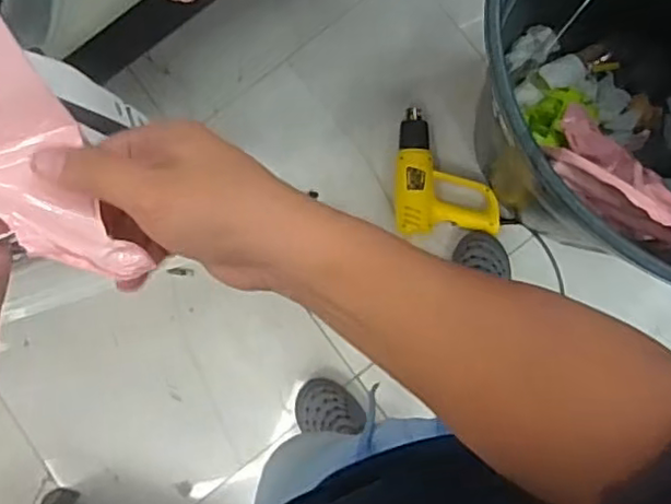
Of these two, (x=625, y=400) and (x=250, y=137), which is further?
(x=250, y=137)

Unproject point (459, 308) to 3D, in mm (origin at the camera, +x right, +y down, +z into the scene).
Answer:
(60, 26, 329)

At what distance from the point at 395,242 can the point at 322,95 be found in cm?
108.1

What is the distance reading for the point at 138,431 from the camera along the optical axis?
1412 mm

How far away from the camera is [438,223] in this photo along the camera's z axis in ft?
4.285

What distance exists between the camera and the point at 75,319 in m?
1.404

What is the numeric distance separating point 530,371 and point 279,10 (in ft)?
3.883

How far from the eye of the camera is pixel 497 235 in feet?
4.244

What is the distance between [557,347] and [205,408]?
115.3 centimetres

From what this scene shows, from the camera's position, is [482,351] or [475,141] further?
[475,141]

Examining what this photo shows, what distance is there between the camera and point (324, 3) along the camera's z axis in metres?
1.343

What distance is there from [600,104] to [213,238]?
43.43 inches

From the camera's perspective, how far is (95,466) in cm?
142.7

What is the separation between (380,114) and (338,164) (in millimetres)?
136

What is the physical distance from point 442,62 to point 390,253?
3.549ft

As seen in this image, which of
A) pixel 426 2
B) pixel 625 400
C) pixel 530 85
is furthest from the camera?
pixel 426 2

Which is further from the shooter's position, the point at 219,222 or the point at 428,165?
the point at 428,165

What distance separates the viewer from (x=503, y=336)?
1.067 feet

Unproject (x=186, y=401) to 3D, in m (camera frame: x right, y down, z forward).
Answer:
(-0.287, 0.281, 1.388)

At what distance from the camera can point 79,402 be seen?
142.6 cm

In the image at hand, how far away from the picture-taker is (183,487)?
1395 mm

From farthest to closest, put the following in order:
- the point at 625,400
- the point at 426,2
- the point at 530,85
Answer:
the point at 426,2 → the point at 530,85 → the point at 625,400

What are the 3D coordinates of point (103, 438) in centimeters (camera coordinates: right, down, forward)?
(-45.3, 35.6, 142.4)
